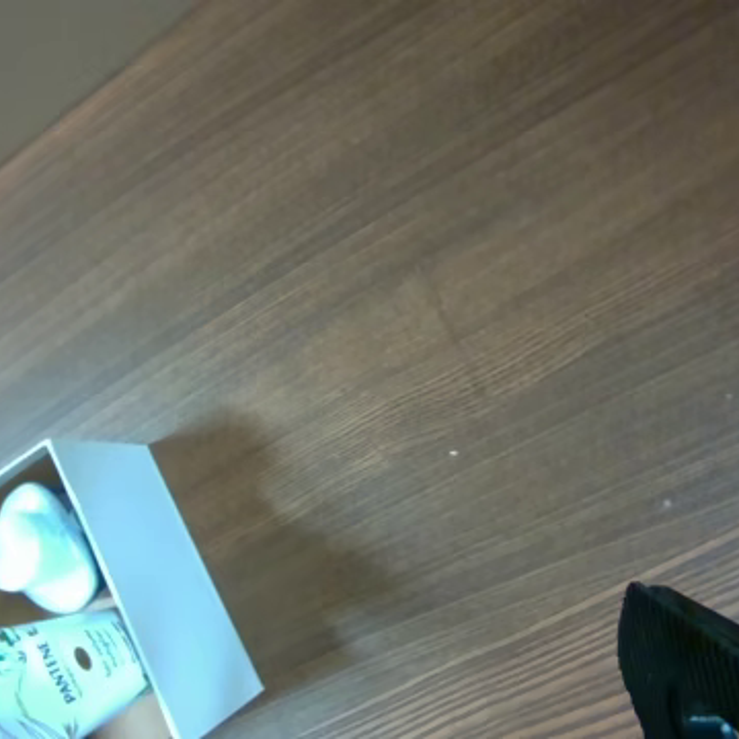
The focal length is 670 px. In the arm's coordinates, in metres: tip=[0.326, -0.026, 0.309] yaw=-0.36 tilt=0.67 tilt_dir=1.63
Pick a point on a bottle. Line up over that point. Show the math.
Bottle: at (23, 555)
Going straight down, the gripper lands at: (484, 514)
Error right in the picture ≈ -0.229 m
Error up in the picture ≈ -0.021 m
Picture right, in the arm's axes = (cos(yaw), sin(yaw)) = (cos(-0.36), sin(-0.36)) = (0.936, -0.352)
Picture up, in the arm's axes = (-sin(yaw), cos(yaw)) = (0.352, 0.936)
Move = error right × picture right + error up × picture up = -0.229 × (0.936, -0.352) + (-0.021) × (0.352, 0.936) = (-0.222, 0.061) m
New position = tip + move = (0.326, -0.026) + (-0.222, 0.061) = (0.104, 0.035) m
Length of the move = √((-0.222)² + 0.061²) = 0.230 m
Lined up to begin with (within 0.02 m)? 0.230 ≥ 0.02, so no
